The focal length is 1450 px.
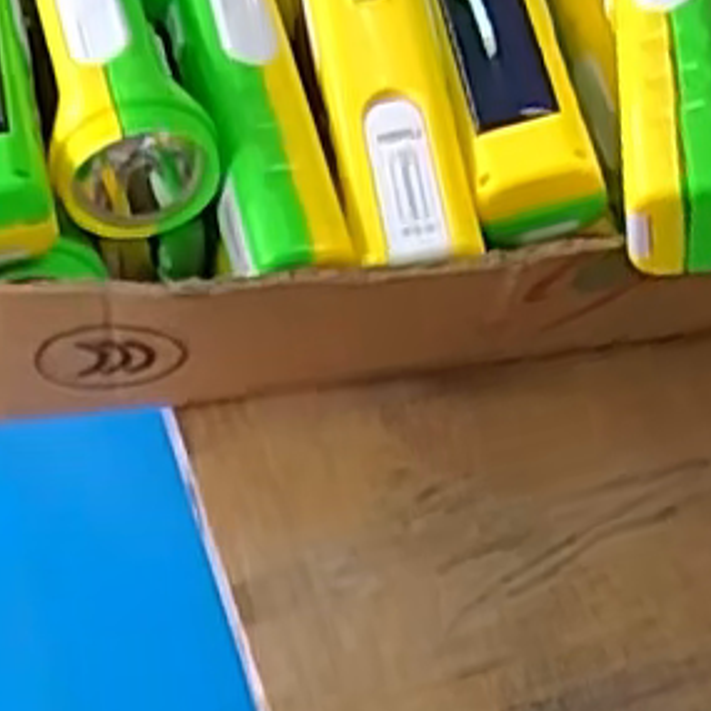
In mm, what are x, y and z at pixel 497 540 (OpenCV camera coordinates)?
(46, 60, 474)

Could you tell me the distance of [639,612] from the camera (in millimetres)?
457

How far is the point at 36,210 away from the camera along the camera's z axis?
0.434 meters

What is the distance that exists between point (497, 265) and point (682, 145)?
0.067 m

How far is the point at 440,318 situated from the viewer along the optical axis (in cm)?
47.4

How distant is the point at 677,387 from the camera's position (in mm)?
510

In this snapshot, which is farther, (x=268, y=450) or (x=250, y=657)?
(x=268, y=450)

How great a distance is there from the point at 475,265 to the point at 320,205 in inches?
2.04

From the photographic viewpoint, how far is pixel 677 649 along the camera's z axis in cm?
45.1

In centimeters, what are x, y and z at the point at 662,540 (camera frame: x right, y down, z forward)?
(10.0, 6.0, 47.5)

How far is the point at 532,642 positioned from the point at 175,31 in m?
0.236

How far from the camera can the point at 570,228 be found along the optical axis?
0.476m

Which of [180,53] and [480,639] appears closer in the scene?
[480,639]

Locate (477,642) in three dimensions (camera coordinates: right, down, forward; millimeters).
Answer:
(38, 89, 452)

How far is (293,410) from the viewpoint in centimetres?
50.1

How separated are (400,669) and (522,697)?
0.124 ft

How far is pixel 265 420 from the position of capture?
49.5 cm

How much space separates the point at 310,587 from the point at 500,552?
6.3cm

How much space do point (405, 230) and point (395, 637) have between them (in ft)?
0.413

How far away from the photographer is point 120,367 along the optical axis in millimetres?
466
